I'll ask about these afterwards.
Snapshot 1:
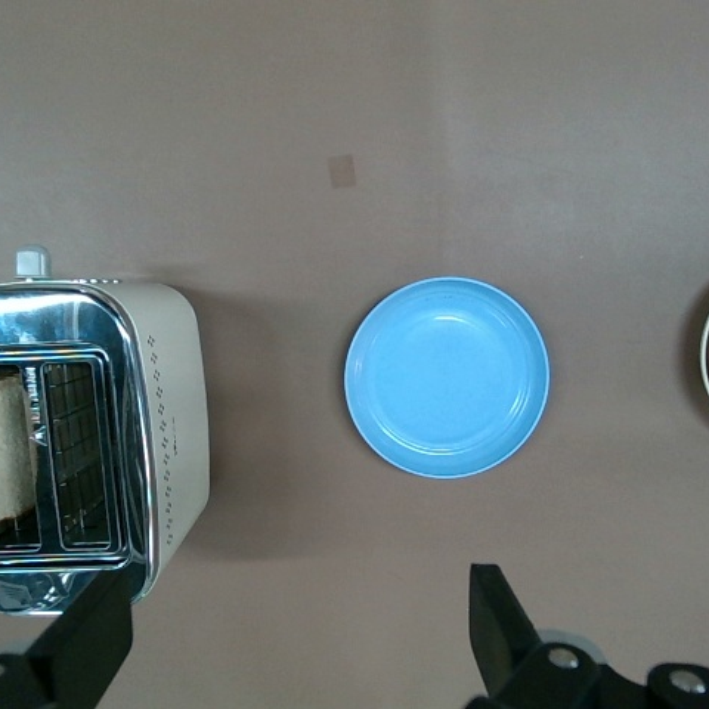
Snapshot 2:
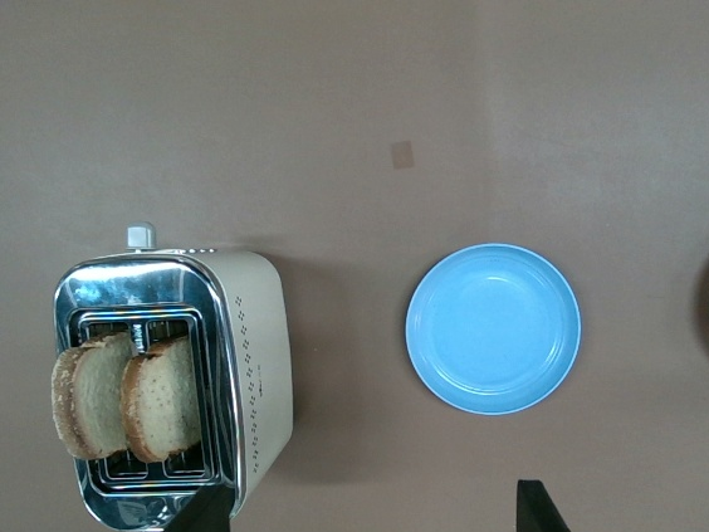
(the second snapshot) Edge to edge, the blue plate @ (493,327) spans twenty centimetres.
